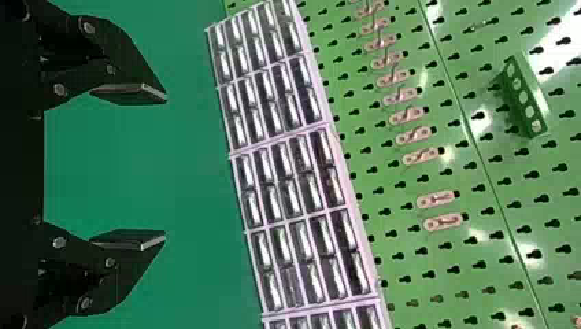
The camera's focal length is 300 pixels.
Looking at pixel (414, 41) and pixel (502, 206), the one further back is pixel (414, 41).
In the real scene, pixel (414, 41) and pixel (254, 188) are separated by 513mm, point to point.
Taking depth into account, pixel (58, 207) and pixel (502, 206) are 729mm apart.
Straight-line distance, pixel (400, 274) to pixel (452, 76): 458mm.
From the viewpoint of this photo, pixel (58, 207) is 293mm away.
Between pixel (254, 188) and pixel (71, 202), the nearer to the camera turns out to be pixel (71, 202).
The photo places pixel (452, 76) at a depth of 663mm.
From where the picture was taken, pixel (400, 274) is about 636mm away.
